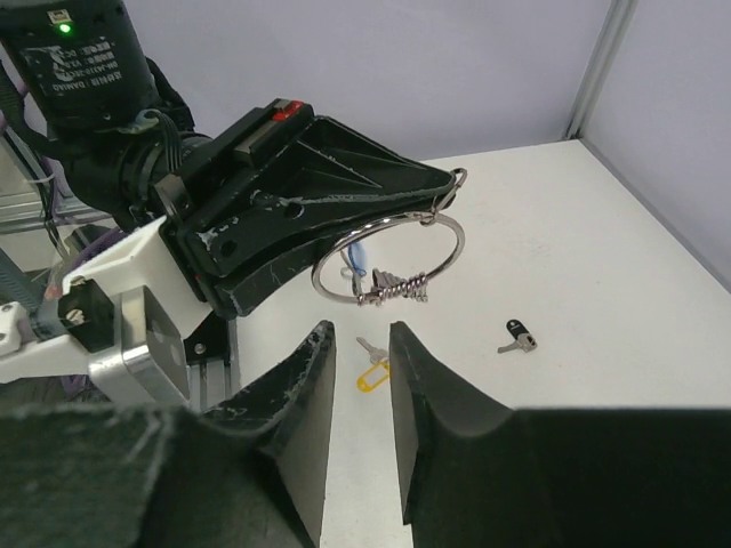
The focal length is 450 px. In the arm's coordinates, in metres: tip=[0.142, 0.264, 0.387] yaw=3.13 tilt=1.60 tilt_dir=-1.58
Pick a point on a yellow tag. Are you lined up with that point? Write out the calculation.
Yellow tag: pixel (369, 381)
Going straight down, the gripper lands at: (365, 545)
Gap right in the picture ≈ 0.005 m
Gap up in the picture ≈ 0.176 m
Picture right, in the arm's axes = (cos(yaw), sin(yaw)) = (cos(3.13), sin(3.13)) = (-1.000, 0.012)
Picture up, in the arm's axes = (-sin(yaw), cos(yaw)) = (-0.012, -1.000)
Move = gap right · picture right + gap up · picture up = 0.005 · (-1.000, 0.012) + 0.176 · (-0.012, -1.000) = (-0.007, -0.176) m
Goal = tip + move = (0.142, 0.264) + (-0.007, -0.176) = (0.135, 0.088) m
Length of the move = √((-0.007)² + (-0.176)²) = 0.176 m
Lined up (within 0.02 m)? 0.176 ≥ 0.02, so no
